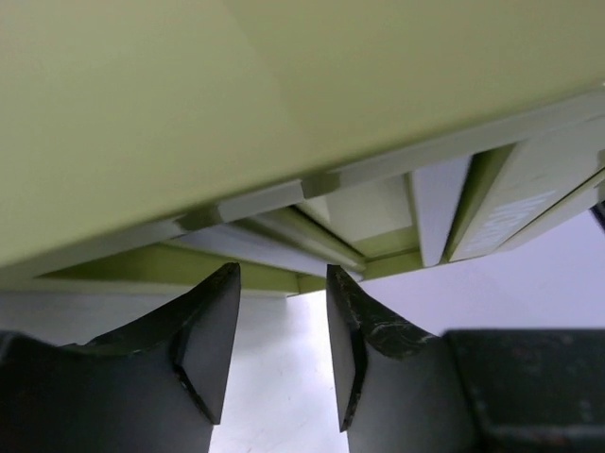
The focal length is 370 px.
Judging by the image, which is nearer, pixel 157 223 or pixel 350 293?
pixel 157 223

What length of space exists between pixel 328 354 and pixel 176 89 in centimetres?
39.2

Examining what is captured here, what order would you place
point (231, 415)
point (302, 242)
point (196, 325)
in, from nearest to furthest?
point (196, 325), point (302, 242), point (231, 415)

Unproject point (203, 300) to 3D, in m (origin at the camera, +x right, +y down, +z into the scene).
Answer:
(-0.025, 0.019, 0.100)

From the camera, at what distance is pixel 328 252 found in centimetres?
19.8

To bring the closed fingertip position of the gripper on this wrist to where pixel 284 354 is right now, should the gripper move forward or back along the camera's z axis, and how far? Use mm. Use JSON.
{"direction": "forward", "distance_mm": 161}

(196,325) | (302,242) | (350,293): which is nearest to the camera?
(196,325)

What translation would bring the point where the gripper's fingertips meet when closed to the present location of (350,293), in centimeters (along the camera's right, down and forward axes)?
(2.1, 0.1, -4.2)

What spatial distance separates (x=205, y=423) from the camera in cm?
9.5

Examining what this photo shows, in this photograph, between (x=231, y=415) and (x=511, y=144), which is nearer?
(x=511, y=144)

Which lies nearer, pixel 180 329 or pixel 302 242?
pixel 180 329

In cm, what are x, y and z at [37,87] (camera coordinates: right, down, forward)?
(-6.6, -3.7, 9.4)

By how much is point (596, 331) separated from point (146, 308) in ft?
0.561

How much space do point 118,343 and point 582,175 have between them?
0.125 meters

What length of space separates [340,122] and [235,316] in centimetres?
9.3

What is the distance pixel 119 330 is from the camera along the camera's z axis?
8.0 cm

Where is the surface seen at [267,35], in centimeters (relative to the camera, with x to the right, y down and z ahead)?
(-0.6, -3.9, 7.3)

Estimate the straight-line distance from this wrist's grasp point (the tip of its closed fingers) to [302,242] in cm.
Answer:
1.6

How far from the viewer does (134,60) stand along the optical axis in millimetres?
84

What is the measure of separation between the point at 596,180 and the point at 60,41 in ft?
0.520

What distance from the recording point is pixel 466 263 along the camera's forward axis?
617 millimetres

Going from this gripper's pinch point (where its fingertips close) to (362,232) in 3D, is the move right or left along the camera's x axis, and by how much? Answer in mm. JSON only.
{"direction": "right", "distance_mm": 44}

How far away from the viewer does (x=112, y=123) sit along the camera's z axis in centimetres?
8.3

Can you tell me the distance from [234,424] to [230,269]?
0.431ft

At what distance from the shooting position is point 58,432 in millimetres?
43

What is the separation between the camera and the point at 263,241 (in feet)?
0.413

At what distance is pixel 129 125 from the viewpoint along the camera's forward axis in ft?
0.266
